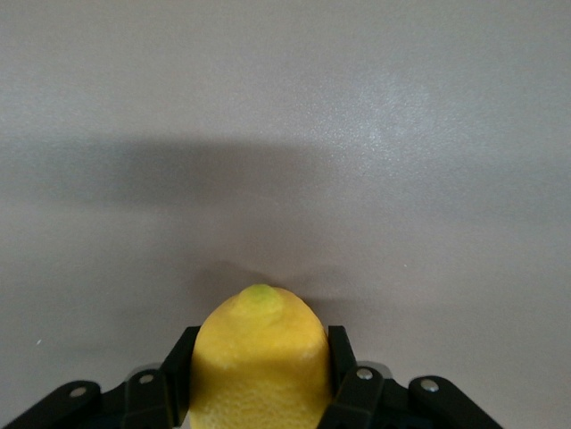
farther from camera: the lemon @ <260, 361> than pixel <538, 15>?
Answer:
No
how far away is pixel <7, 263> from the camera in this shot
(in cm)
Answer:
17.5 centimeters
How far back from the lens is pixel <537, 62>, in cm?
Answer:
15.8 centimeters
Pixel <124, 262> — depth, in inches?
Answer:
6.9 inches
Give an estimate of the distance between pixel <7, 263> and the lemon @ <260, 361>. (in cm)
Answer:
14.3 centimeters
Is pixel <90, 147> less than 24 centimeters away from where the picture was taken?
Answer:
Yes
